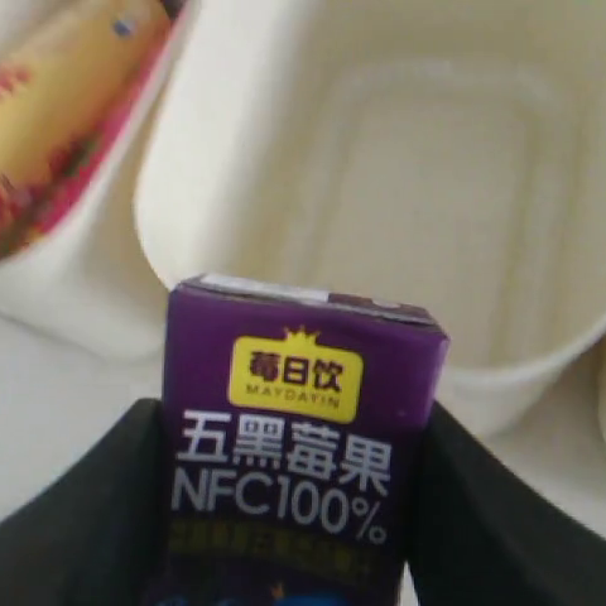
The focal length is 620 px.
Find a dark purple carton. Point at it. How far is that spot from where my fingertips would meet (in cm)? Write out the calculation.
Where the fingertips would meet: at (286, 441), depth ≈ 12.0 cm
Dark purple carton: at (298, 390), depth ≈ 9.9 cm
Forward = object depth - fingertip depth = 9.9 - 12.0 = -2.1 cm
Right of the fingertips ≈ 0.2 cm
Down from the fingertips ≈ -1.4 cm
Straight-line distance = sqrt(forward^2 + right^2 + down^2) = sqrt((-2.1)^2 + 0.2^2 + (-1.4)^2) = 2.5 cm
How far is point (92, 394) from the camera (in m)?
0.374
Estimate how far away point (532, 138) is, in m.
0.371
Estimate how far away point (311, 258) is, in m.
0.371
